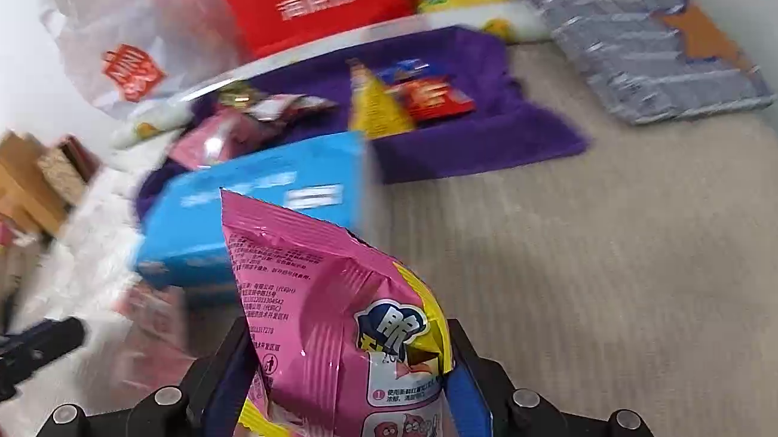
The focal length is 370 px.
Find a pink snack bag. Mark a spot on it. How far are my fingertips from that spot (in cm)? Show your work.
Where the fingertips would meet: pixel (350, 333), depth ≈ 12.9 cm
Pink snack bag: pixel (341, 351), depth ≈ 9.8 cm
Forward = object depth - fingertip depth = 9.8 - 12.9 = -3.1 cm
Right of the fingertips ≈ -0.3 cm
Down from the fingertips ≈ -0.4 cm
Straight-line distance = √(forward² + right² + down²) = √((-3.1)² + (-0.3)² + (-0.4)²) = 3.1 cm
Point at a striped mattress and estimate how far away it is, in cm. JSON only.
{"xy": [607, 278], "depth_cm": 16.5}
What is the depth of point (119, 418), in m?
0.07
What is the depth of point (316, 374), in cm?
9.6
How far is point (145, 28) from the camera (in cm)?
38.0
